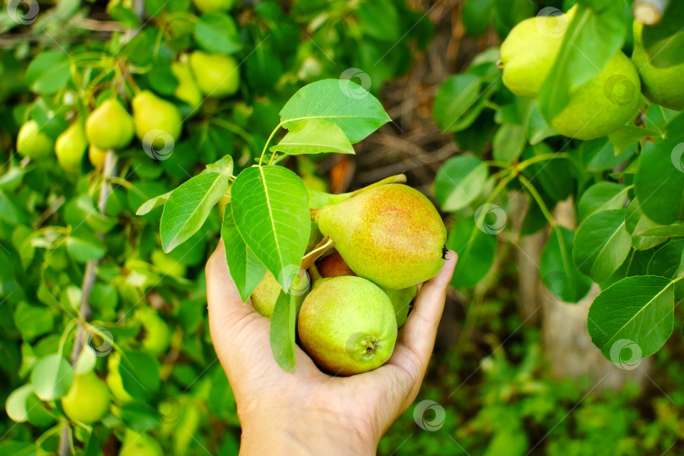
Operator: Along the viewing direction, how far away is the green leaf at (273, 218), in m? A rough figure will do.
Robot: About 0.41 meters from the camera.
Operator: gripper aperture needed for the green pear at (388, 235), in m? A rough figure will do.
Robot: Looks like 0.07 meters.
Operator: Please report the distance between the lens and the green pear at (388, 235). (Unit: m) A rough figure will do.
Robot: I'd estimate 0.47 meters.
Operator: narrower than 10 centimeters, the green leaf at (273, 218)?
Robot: yes
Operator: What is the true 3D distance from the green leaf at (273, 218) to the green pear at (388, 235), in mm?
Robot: It comes to 99 millimeters.
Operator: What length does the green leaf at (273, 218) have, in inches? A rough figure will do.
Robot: Estimated 3 inches.
